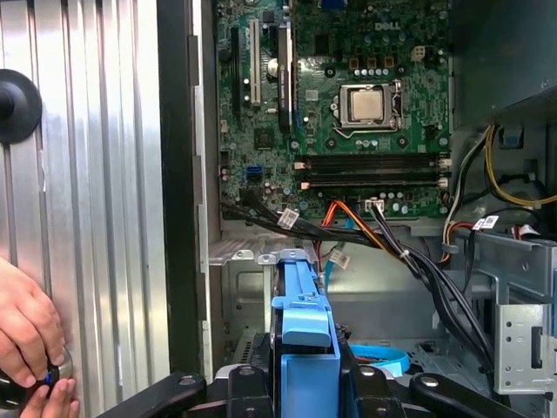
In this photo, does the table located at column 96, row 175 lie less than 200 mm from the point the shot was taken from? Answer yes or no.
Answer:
No
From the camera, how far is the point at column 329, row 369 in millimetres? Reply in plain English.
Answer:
Estimated at 116 mm.
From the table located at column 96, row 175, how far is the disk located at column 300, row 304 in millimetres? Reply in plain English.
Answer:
Estimated: 345 mm.
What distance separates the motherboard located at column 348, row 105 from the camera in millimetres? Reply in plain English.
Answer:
Roughly 362 mm from the viewpoint.
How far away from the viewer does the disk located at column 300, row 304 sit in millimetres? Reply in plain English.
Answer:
138 mm from the camera.
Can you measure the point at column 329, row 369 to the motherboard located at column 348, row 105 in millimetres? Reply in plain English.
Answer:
Roughly 302 mm in a straight line.
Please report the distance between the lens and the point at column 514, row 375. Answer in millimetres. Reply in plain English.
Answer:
About 226 mm from the camera.
